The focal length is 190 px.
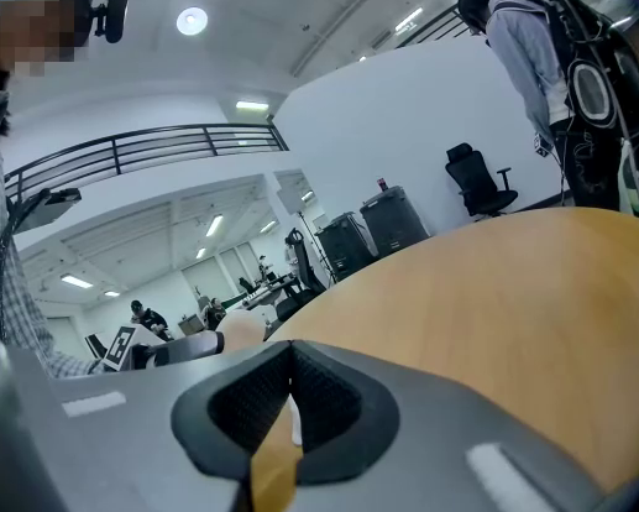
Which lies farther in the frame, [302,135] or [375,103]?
[302,135]

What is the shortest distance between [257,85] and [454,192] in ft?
13.972

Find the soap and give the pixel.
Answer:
(237, 329)

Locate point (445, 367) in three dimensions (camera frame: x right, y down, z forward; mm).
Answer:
(168, 145, 204)

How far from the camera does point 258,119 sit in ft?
11.384

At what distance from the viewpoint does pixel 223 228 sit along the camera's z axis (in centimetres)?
410.4

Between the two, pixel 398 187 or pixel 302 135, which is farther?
pixel 302 135

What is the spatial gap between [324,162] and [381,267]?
8.783ft

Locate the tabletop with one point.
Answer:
(495,312)

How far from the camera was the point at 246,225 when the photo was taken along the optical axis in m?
4.505

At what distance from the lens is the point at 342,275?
265.7cm

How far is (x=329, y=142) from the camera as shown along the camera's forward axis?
268.5cm

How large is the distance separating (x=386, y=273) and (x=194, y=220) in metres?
3.670

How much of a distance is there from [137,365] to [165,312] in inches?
229.22

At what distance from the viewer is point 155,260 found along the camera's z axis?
11.130 feet

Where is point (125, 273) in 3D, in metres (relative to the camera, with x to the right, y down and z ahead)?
(-4.430, 0.451, 2.978)

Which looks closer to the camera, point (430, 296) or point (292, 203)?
point (430, 296)

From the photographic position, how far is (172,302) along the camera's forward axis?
166.48 inches

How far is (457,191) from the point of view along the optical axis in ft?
6.442
